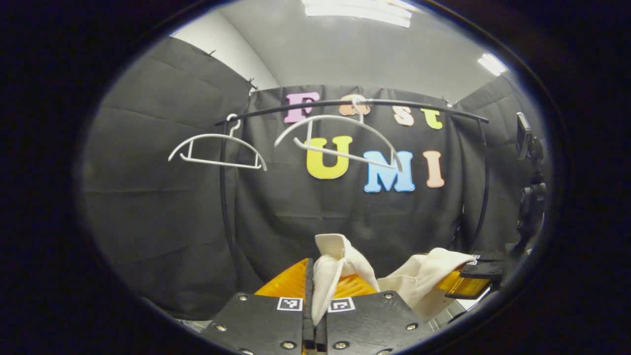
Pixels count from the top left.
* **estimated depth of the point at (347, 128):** 103.5 cm.
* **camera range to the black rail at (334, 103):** 39.1 cm.
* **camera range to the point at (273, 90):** 120.7 cm.
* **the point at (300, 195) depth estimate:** 99.1 cm.
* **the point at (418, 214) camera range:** 77.2 cm.
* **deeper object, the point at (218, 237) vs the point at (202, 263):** The point at (218, 237).
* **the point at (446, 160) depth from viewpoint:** 77.2 cm.
